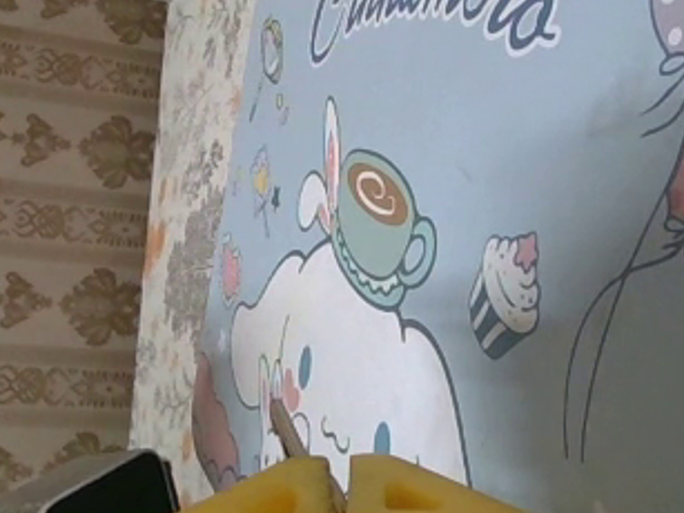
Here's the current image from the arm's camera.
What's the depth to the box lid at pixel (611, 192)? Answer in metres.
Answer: 0.090 metres
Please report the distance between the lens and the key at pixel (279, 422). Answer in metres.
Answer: 0.173 metres
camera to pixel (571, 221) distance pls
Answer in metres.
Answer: 0.095 metres
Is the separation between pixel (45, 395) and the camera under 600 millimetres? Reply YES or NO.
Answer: NO
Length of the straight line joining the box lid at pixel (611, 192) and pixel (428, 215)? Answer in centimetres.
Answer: 3.7 centimetres
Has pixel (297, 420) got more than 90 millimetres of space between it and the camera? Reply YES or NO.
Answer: YES
